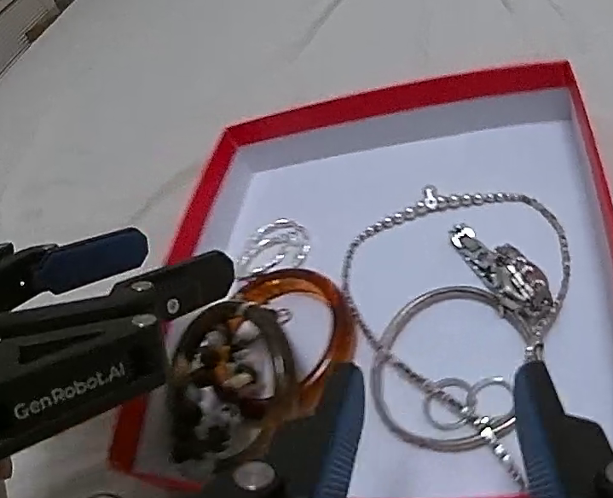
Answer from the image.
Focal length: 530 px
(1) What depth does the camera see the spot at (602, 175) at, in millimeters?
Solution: Estimated at 179 mm.
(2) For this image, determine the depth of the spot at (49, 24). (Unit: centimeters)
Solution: 169 cm or so.
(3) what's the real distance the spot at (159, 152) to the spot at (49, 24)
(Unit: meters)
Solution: It comes to 1.73 m.
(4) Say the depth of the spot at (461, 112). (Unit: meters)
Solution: Somewhere near 0.27 m.
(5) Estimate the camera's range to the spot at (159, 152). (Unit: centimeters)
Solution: I'd say 41 cm.
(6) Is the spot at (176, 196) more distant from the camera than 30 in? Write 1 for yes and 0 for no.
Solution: 0
